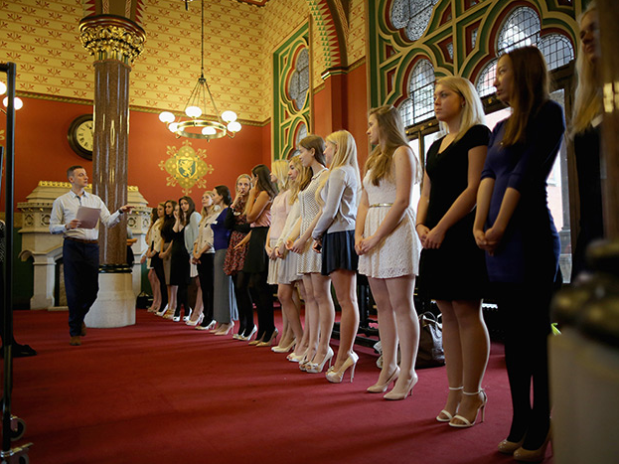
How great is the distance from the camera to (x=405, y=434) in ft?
6.04

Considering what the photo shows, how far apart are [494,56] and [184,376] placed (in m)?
4.62

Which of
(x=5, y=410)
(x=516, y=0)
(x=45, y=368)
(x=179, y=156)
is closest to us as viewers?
(x=5, y=410)

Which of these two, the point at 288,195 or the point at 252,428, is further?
the point at 288,195

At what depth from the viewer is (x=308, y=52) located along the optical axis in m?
9.05

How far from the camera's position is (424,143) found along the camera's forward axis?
21.1 feet

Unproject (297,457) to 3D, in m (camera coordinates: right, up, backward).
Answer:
(-0.04, -0.73, -1.63)

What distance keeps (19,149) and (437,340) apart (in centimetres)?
829

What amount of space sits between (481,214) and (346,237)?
115 centimetres

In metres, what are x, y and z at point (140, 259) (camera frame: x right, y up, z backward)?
(-3.06, -0.50, -9.07)

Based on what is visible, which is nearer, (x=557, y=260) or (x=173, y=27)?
(x=557, y=260)

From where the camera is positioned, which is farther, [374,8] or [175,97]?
[175,97]

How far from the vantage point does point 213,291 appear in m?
5.36

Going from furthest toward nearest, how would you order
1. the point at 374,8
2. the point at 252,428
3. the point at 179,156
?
the point at 179,156, the point at 374,8, the point at 252,428

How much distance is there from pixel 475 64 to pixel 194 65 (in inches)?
251

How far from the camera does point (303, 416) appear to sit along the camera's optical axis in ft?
6.88

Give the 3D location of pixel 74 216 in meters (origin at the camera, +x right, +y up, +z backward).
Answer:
(-2.05, 0.14, -4.35)

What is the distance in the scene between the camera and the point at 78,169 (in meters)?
4.47

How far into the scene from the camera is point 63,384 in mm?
2762

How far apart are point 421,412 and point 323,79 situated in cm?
684

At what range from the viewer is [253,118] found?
10845mm

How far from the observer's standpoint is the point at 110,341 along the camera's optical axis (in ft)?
14.5

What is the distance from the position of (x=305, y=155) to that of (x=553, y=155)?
1741 millimetres
